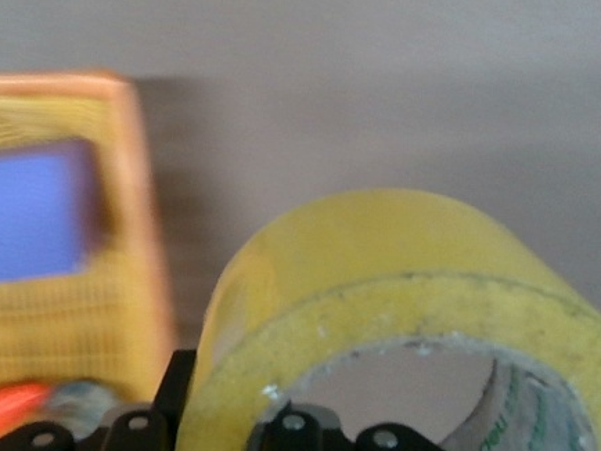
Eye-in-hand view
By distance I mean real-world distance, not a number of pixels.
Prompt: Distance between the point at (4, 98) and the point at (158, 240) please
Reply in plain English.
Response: It comes to 0.120 m.

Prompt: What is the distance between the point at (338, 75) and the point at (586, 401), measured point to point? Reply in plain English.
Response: Roughly 0.239 m in a straight line.

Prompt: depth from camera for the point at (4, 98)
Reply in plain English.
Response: Looks like 0.241 m.

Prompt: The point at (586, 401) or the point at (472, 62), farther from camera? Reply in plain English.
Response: The more distant is the point at (472, 62).

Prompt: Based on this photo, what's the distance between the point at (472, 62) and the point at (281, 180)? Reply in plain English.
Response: approx 0.134 m

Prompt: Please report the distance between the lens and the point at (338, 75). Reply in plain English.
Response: The depth is 0.315 m.

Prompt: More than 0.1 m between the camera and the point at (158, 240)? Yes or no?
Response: Yes

